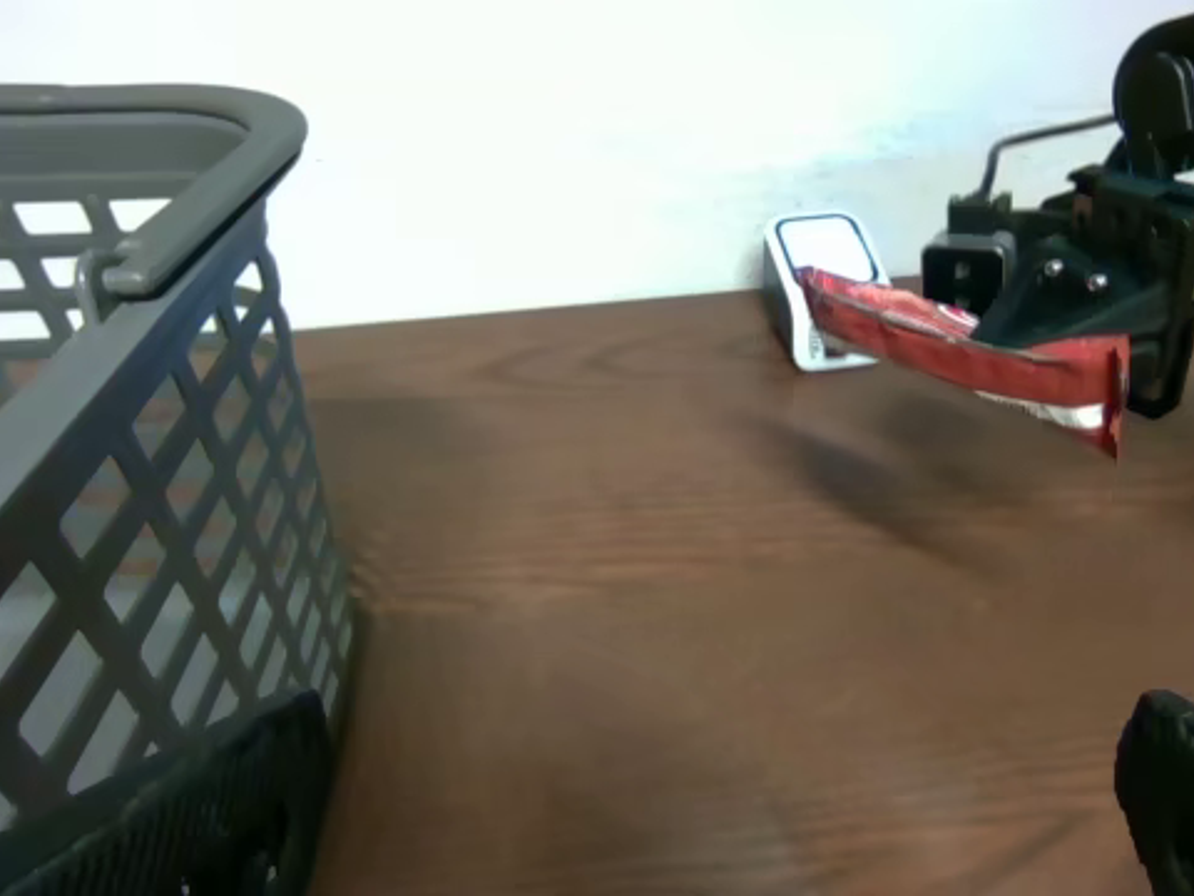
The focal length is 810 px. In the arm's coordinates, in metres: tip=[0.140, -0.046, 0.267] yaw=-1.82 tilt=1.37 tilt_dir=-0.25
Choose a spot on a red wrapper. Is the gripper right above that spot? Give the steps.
Red wrapper: pixel (1058, 382)
Where the gripper would land: below the image
Gap right in the image ≈ 0.125 m
Gap up in the image ≈ 0.197 m
Image right, in the arm's axes = (cos(yaw), sin(yaw)) = (cos(-1.82), sin(-1.82)) = (-0.247, -0.969)
Image up, in the arm's axes = (-sin(yaw), cos(yaw)) = (0.969, -0.247)
Move = gap right * image right + gap up * image up = 0.125 * (-0.247, -0.969) + 0.197 * (0.969, -0.247) = (0.160, -0.170) m
Target = tip + move = (0.140, -0.046) + (0.160, -0.170) = (0.300, -0.216) m
Length of the move = sqrt(0.160^2 + (-0.170)^2) = 0.233 m
Lined up (within 0.02 m)? 0.233 >= 0.02, so no
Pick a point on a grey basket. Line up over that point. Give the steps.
Grey basket: pixel (135, 601)
Where the gripper would land: below the image
Gap right in the image ≈ -0.153 m
Gap up in the image ≈ 0.086 m
Image right, in the arm's axes = (cos(yaw), sin(yaw)) = (cos(-1.82), sin(-1.82)) = (-0.247, -0.969)
Image up, in the arm's axes = (-sin(yaw), cos(yaw)) = (0.969, -0.247)
Move = gap right * image right + gap up * image up = -0.153 * (-0.247, -0.969) + 0.086 * (0.969, -0.247) = (0.121, 0.127) m
Target = tip + move = (0.140, -0.046) + (0.121, 0.127) = (0.261, 0.081) m
Length of the move = sqrt(0.121^2 + 0.127^2) = 0.175 m
Lined up to begin with (within 0.02 m)? 0.175 >= 0.02, so no
